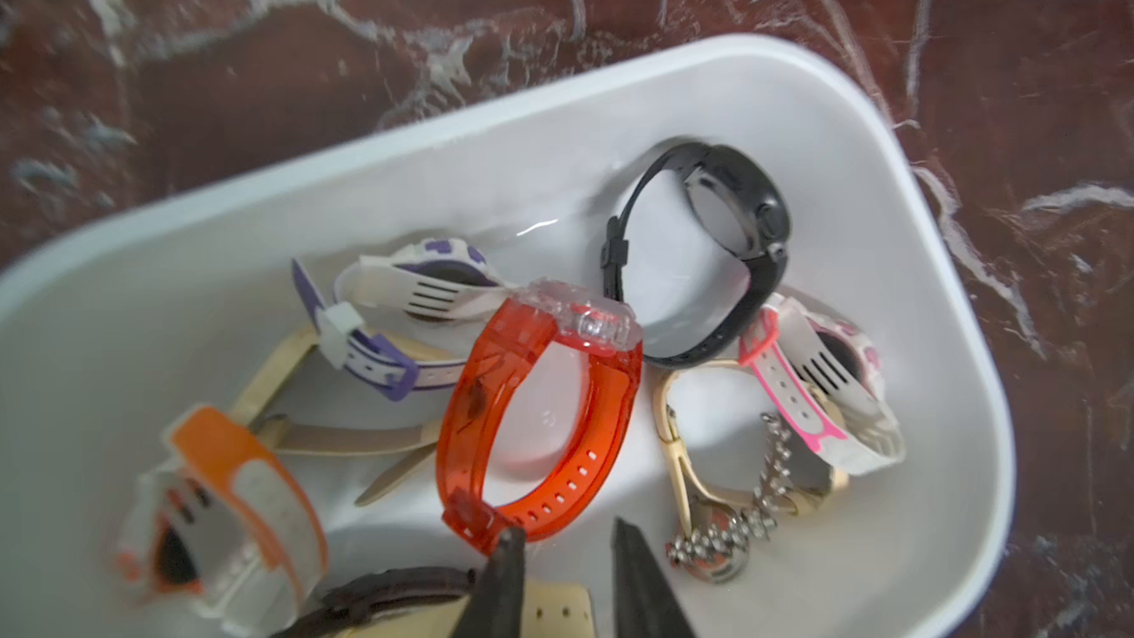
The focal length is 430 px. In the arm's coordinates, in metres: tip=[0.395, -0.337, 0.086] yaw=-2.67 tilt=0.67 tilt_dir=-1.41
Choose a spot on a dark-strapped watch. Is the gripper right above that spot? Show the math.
Dark-strapped watch: at (381, 589)
Spot straight below the gripper: (532, 485)
Offset right in the image: about -0.046 m
Offset up in the image: about -0.025 m
Image right, in the arm's axes = (cos(yaw), sin(yaw)) = (cos(-2.67), sin(-2.67)) = (-0.891, -0.454)
Image up, in the arm's axes = (-sin(yaw), cos(yaw)) = (0.454, -0.891)
Move = offset right * image right + offset up * image up = -0.046 * (-0.891, -0.454) + (-0.025) * (0.454, -0.891) = (0.030, 0.043) m
Target = tip + move = (0.395, -0.337) + (0.030, 0.043) = (0.425, -0.294) m
Distance to move = sqrt(0.030^2 + 0.043^2) = 0.052 m
Lined up (within 0.02 m)? 0.052 >= 0.02, so no
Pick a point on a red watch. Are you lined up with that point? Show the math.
Red watch: at (469, 410)
Spot straight below the gripper: (532, 485)
Offset right in the image: about -0.022 m
Offset up in the image: about 0.026 m
Image right, in the arm's axes = (cos(yaw), sin(yaw)) = (cos(-2.67), sin(-2.67)) = (-0.891, -0.454)
Image up, in the arm's axes = (-sin(yaw), cos(yaw)) = (0.454, -0.891)
Move = offset right * image right + offset up * image up = -0.022 * (-0.891, -0.454) + 0.026 * (0.454, -0.891) = (0.031, -0.013) m
Target = tip + move = (0.395, -0.337) + (0.031, -0.013) = (0.426, -0.350) m
Distance to move = sqrt(0.031^2 + (-0.013)^2) = 0.034 m
Lined up (within 0.02 m)? 0.034 >= 0.02, so no
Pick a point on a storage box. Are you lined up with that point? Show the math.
Storage box: at (870, 140)
Spot straight below the gripper: (532, 485)
Offset right in the image: about 0.096 m
Offset up in the image: about 0.103 m
Image right, in the arm's axes = (cos(yaw), sin(yaw)) = (cos(-2.67), sin(-2.67)) = (-0.891, -0.454)
Image up, in the arm's axes = (-sin(yaw), cos(yaw)) = (0.454, -0.891)
Move = offset right * image right + offset up * image up = 0.096 * (-0.891, -0.454) + 0.103 * (0.454, -0.891) = (-0.039, -0.135) m
Target = tip + move = (0.395, -0.337) + (-0.039, -0.135) = (0.356, -0.472) m
Distance to move = sqrt((-0.039)^2 + (-0.135)^2) = 0.141 m
Lined up (within 0.02 m)? 0.141 >= 0.02, so no
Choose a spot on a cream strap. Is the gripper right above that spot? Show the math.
Cream strap: at (554, 623)
Spot straight below the gripper: (532, 485)
Offset right in the image: about 0.000 m
Offset up in the image: about -0.024 m
Image right, in the arm's axes = (cos(yaw), sin(yaw)) = (cos(-2.67), sin(-2.67)) = (-0.891, -0.454)
Image up, in the arm's axes = (-sin(yaw), cos(yaw)) = (0.454, -0.891)
Move = offset right * image right + offset up * image up = 0.000 * (-0.891, -0.454) + (-0.024) * (0.454, -0.891) = (-0.011, 0.021) m
Target = tip + move = (0.395, -0.337) + (-0.011, 0.021) = (0.384, -0.316) m
Distance to move = sqrt((-0.011)^2 + 0.021^2) = 0.024 m
Lined up (within 0.02 m)? 0.024 >= 0.02, so no
